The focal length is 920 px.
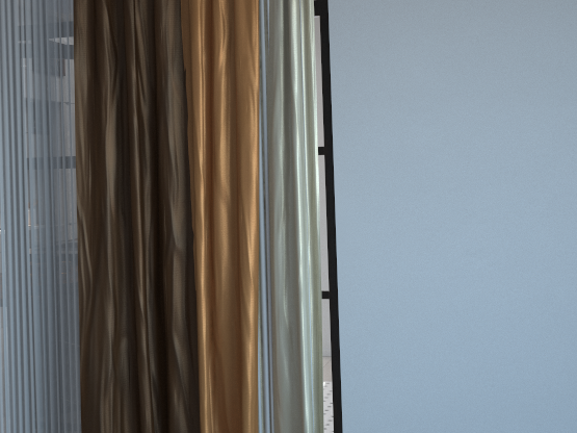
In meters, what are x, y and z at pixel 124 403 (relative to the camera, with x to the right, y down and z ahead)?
(-0.56, 0.63, 3.13)

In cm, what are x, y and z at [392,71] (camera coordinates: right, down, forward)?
(34, -47, 301)

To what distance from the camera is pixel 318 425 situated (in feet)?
10.1

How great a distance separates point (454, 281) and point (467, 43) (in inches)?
29.9

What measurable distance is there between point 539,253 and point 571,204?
0.59ft

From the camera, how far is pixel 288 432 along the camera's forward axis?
10.1 feet

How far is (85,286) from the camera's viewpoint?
10.1ft

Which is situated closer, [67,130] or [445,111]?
[445,111]

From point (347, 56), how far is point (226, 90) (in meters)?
0.42

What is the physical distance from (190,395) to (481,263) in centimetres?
105

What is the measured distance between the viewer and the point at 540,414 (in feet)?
9.75

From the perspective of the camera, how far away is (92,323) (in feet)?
10.1

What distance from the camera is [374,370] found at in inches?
121

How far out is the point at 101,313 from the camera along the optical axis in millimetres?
3090

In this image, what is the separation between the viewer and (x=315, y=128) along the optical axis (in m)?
3.01

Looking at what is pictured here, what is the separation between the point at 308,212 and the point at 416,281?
0.41 metres

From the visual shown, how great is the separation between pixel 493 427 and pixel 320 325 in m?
0.62

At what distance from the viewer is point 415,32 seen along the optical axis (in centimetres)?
298

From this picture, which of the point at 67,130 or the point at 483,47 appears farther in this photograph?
the point at 67,130

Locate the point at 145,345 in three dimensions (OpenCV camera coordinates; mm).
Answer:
(-479, 427, 3080)
